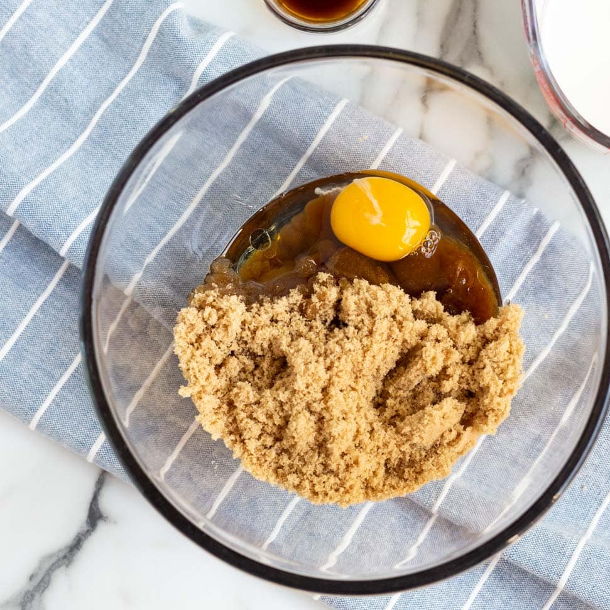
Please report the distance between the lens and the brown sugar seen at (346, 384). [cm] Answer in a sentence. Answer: The scene depth at the brown sugar seen at (346, 384) is 50.0 cm.
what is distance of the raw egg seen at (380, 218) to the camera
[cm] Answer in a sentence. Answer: The raw egg seen at (380, 218) is at a depth of 52.9 cm.
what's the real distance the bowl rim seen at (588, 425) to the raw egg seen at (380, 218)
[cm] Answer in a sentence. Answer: The actual distance between the bowl rim seen at (588, 425) and the raw egg seen at (380, 218) is close to 12.7 cm.
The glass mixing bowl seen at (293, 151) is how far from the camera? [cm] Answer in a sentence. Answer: The range from the camera to the glass mixing bowl seen at (293, 151) is 56.0 cm.
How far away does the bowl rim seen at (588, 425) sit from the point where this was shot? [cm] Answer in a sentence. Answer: The estimated depth of the bowl rim seen at (588, 425) from the camera is 49.1 cm.
